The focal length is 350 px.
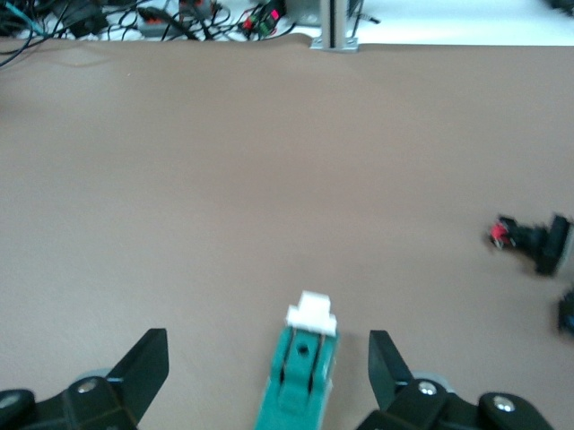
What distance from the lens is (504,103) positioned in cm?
47.4

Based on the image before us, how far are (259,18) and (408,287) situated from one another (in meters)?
0.592

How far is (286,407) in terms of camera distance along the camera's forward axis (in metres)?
0.247

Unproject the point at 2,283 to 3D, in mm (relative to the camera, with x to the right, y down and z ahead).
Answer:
(-312, 70, 374)

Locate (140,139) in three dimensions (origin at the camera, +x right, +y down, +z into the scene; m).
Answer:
(-0.218, -0.116, 0.504)

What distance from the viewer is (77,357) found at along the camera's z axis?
31.6 centimetres

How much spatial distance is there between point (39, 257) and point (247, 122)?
31.0 centimetres

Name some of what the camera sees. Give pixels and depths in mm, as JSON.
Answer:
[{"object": "switch", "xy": [302, 370], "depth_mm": 248}]

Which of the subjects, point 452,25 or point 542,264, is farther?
point 452,25

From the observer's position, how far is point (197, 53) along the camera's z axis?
25.34 inches

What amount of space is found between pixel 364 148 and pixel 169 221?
0.258m

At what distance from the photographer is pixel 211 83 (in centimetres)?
57.5

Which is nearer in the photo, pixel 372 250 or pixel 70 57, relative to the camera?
pixel 372 250

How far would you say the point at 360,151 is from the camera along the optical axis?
444mm

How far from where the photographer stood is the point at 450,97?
1.618ft

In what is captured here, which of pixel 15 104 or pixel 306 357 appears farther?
pixel 15 104

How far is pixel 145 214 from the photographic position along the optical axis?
415 millimetres

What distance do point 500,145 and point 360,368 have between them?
32.6 cm
